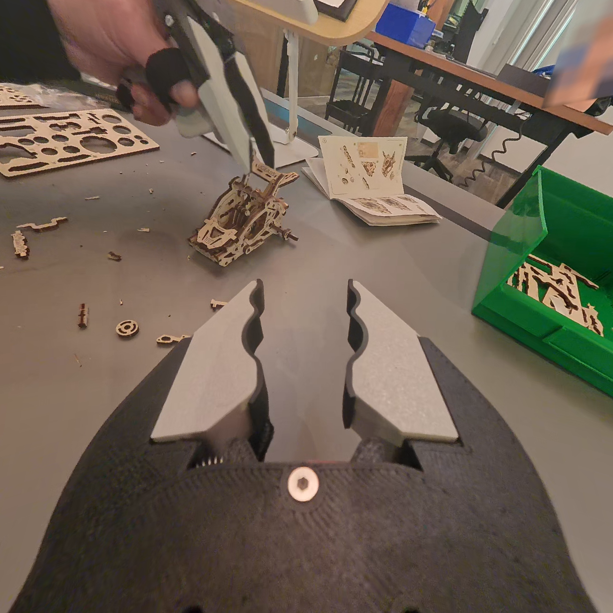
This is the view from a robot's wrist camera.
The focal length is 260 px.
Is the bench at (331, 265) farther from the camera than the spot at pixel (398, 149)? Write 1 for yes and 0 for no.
0

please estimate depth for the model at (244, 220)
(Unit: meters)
It's roughly 0.250 meters from the lens.

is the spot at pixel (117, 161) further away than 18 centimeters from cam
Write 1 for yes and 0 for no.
1

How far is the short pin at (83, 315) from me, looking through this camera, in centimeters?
17.4 centimeters from the camera.

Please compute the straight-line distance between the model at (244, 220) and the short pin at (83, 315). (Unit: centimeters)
Around 14.8 centimeters.

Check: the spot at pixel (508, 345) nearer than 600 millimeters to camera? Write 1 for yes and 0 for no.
1

